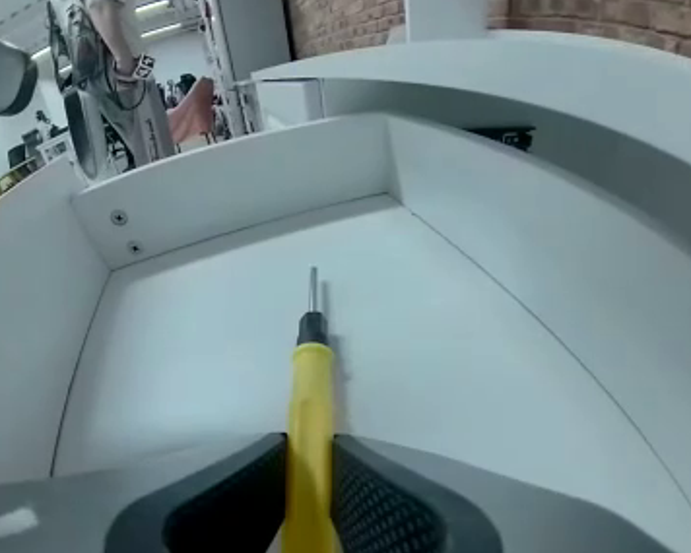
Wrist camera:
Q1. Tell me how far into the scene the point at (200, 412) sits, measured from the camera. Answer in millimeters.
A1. 131 mm.

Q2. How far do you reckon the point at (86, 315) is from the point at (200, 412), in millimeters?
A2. 145 mm.

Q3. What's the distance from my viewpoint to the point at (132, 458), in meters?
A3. 0.108 m.

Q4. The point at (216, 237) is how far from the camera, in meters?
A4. 0.259 m.

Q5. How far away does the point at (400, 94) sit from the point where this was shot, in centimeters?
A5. 26.2 cm.

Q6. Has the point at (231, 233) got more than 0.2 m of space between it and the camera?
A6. Yep.

